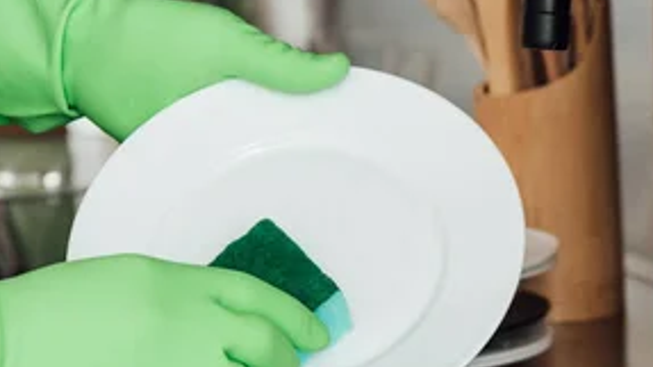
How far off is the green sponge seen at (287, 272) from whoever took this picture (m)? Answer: 1.650 m.
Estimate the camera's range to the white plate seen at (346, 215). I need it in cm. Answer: I'd say 171.0 cm.
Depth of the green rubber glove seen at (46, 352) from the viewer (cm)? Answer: That's 150.2 cm.
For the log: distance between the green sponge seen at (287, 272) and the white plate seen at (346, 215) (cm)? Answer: About 7.5 cm apart.
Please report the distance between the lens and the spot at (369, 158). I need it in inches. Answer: 67.3 in.
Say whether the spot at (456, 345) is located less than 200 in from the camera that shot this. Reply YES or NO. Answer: YES
